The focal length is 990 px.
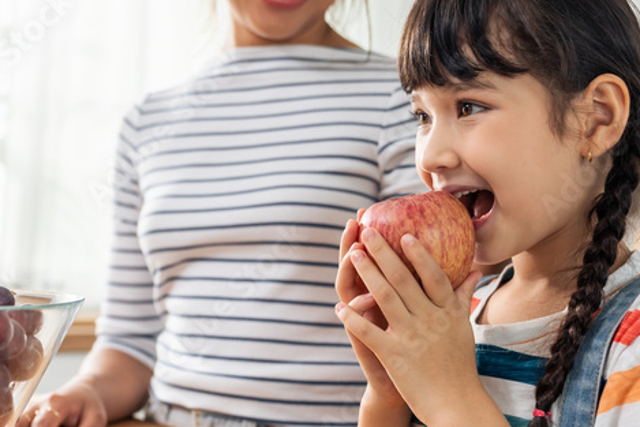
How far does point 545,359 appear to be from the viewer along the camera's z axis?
811 mm

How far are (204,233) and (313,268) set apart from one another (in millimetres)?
143

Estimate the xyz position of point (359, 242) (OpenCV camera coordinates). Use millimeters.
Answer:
(31, 22, 797)

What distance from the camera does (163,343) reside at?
4.18 ft

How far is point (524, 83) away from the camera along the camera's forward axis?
31.5 inches

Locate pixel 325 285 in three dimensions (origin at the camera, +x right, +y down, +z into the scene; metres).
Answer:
(0.01, 0.08, 1.17)

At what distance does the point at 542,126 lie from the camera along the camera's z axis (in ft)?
2.62

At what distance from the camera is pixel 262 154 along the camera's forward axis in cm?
123

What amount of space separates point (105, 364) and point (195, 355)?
0.14m

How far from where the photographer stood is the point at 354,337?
815 mm

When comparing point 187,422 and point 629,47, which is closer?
point 629,47

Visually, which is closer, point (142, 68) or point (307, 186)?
point (307, 186)

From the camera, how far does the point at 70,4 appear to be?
3.03 m

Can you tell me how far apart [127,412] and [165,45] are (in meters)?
2.12

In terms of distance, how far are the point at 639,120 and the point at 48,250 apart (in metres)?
2.40

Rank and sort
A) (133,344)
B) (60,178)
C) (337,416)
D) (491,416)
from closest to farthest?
(491,416) < (337,416) < (133,344) < (60,178)

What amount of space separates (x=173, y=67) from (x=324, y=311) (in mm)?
2185

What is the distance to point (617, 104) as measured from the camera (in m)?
0.82

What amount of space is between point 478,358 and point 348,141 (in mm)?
405

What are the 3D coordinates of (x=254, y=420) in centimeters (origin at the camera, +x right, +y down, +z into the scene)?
(-7, 23, 115)

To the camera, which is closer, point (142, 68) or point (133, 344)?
point (133, 344)

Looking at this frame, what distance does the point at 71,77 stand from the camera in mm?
3023

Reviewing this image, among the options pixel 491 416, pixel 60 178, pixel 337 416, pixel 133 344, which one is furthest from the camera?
pixel 60 178
